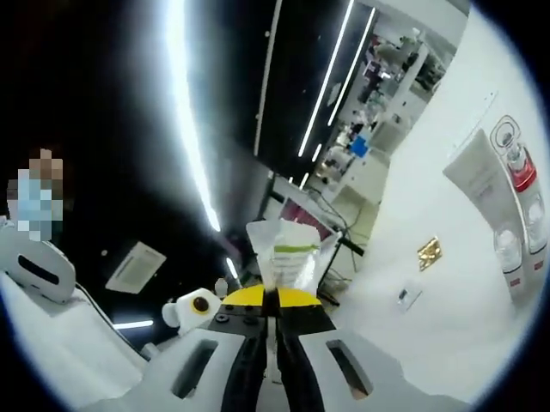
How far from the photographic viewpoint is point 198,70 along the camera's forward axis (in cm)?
163.8

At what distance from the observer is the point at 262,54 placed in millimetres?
2073

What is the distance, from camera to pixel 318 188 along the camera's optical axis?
5004 millimetres

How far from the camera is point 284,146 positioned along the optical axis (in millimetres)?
4472

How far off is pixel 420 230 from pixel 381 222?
0.31 meters

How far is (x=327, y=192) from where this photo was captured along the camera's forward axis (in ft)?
12.79

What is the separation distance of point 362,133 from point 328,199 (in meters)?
1.57

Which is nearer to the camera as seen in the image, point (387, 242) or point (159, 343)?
point (387, 242)

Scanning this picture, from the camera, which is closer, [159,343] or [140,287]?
[140,287]

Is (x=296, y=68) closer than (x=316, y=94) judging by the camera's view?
Yes

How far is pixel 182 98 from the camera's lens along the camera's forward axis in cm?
155.0

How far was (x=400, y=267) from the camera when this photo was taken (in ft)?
1.15

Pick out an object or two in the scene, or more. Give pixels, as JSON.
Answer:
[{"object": "white table", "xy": [447, 309]}, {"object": "gold sachet", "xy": [429, 253]}]

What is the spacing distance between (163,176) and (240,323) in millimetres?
2491

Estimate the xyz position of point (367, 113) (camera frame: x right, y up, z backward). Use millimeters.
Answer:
(2483, 2425, -3821)

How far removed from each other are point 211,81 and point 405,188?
242.6 centimetres

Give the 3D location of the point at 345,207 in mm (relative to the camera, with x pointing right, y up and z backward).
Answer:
(1448, -8, -3368)

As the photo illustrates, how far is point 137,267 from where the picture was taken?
2095 mm
